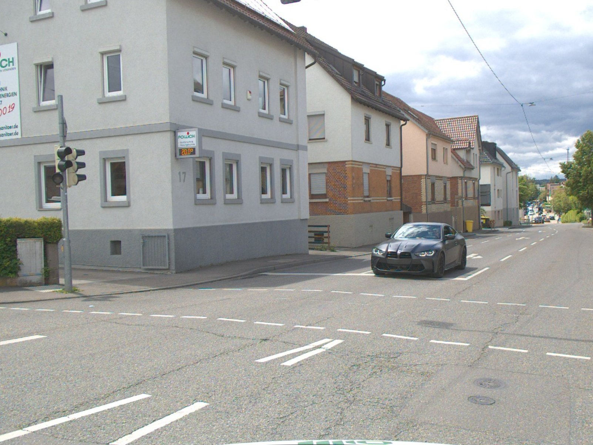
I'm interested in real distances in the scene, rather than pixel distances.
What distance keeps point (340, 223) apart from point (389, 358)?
976 inches

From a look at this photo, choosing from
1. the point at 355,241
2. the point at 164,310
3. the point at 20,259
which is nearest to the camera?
the point at 164,310

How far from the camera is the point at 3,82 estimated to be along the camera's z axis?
67.9 ft

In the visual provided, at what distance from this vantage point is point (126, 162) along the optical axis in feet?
60.8

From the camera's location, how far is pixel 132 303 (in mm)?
11992

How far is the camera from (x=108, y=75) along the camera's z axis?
18.9 metres

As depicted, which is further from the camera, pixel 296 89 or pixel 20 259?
pixel 296 89

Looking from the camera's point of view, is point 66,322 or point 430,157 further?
point 430,157

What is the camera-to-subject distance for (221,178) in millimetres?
20077

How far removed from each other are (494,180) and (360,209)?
5278 centimetres

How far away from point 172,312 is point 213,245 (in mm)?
9344

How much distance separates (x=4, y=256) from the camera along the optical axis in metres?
14.2

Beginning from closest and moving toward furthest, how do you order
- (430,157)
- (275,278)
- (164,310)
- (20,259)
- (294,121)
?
1. (164,310)
2. (20,259)
3. (275,278)
4. (294,121)
5. (430,157)

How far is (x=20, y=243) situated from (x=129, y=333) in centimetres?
772

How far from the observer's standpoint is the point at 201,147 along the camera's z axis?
1761cm

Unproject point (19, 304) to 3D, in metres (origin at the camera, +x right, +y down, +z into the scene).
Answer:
(-5.70, 1.61, 12.50)

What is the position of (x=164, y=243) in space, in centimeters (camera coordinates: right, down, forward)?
(-392, 60, 1793)

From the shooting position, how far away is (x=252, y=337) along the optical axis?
7.86m

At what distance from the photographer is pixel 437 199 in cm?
4761

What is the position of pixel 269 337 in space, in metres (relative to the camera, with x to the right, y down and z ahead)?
(-0.35, 1.42, 7.76)

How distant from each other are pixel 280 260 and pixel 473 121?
46.0 meters

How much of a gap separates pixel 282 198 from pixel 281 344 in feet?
54.5

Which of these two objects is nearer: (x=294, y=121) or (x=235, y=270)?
(x=235, y=270)
